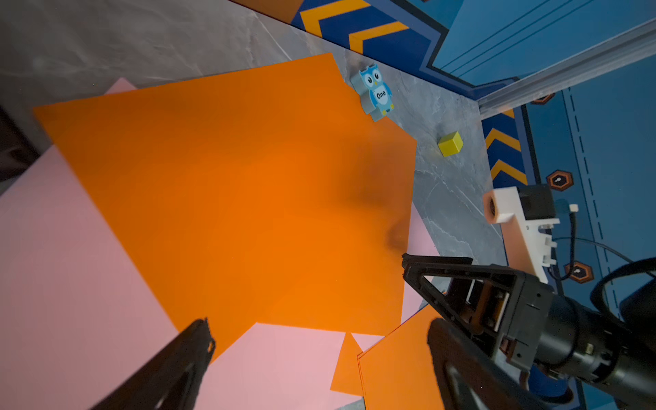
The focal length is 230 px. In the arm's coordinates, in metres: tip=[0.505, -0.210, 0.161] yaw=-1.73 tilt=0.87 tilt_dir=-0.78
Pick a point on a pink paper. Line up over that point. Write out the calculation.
Pink paper: pixel (85, 323)
Where the gripper would land: (234, 288)
Offset right in the image: about -0.095 m
Offset up in the image: about -0.013 m
Image right, in the arm's axes = (cos(yaw), sin(yaw)) = (cos(-1.73), sin(-1.73)) = (-0.159, -0.987)
Image up, in the arm's axes = (-sin(yaw), cos(yaw)) = (0.987, -0.159)
Move = offset right * image right + offset up * image up = -0.095 * (-0.159, -0.987) + (-0.013) * (0.987, -0.159) = (0.002, 0.096) m
New position = tip + move = (0.505, -0.210) + (0.002, 0.096) = (0.507, -0.114) m
Distance to move = sqrt(0.002^2 + 0.096^2) = 0.096 m
Already lined up (within 0.02 m)? 0.096 >= 0.02, so no
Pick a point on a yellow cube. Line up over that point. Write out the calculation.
Yellow cube: pixel (449, 144)
Where the gripper would land: (234, 288)
Offset right in the image: about 0.370 m
Offset up in the image: about 0.214 m
Image right, in the arm's axes = (cos(yaw), sin(yaw)) = (cos(-1.73), sin(-1.73)) = (-0.159, -0.987)
Image up, in the arm's axes = (-sin(yaw), cos(yaw)) = (0.987, -0.159)
Move = offset right * image right + offset up * image up = 0.370 * (-0.159, -0.987) + 0.214 * (0.987, -0.159) = (0.152, -0.399) m
New position = tip + move = (0.505, -0.210) + (0.152, -0.399) = (0.657, -0.609) m
Distance to move = sqrt(0.152^2 + (-0.399)^2) = 0.427 m
Already lined up (within 0.02 m)? 0.427 >= 0.02, so no
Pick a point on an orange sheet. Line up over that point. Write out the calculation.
Orange sheet: pixel (247, 184)
Where the gripper would land: (234, 288)
Offset right in the image: about 0.004 m
Offset up in the image: about 0.092 m
Image right, in the arm's axes = (cos(yaw), sin(yaw)) = (cos(-1.73), sin(-1.73)) = (-0.159, -0.987)
Image up, in the arm's axes = (-sin(yaw), cos(yaw)) = (0.987, -0.159)
Move = offset right * image right + offset up * image up = 0.004 * (-0.159, -0.987) + 0.092 * (0.987, -0.159) = (0.090, -0.019) m
New position = tip + move = (0.505, -0.210) + (0.090, -0.019) = (0.595, -0.229) m
Distance to move = sqrt(0.090^2 + (-0.019)^2) = 0.092 m
Already lined up (within 0.02 m)? 0.092 >= 0.02, so no
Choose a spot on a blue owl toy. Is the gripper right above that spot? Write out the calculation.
Blue owl toy: pixel (367, 83)
Where the gripper would land: (234, 288)
Offset right in the image: about 0.158 m
Offset up in the image: about 0.249 m
Image right, in the arm's axes = (cos(yaw), sin(yaw)) = (cos(-1.73), sin(-1.73)) = (-0.159, -0.987)
Image up, in the arm's axes = (-sin(yaw), cos(yaw)) = (0.987, -0.159)
Move = offset right * image right + offset up * image up = 0.158 * (-0.159, -0.987) + 0.249 * (0.987, -0.159) = (0.221, -0.196) m
New position = tip + move = (0.505, -0.210) + (0.221, -0.196) = (0.726, -0.406) m
Distance to move = sqrt(0.221^2 + (-0.196)^2) = 0.295 m
Lined up (within 0.02 m)? 0.295 >= 0.02, so no
